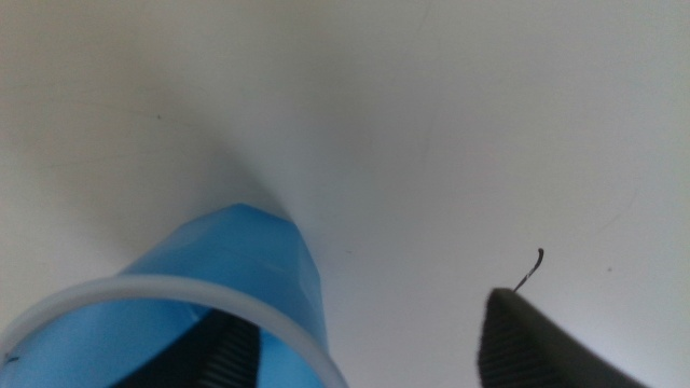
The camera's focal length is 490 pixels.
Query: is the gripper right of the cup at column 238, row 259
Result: yes
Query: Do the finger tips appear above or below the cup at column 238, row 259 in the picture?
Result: below
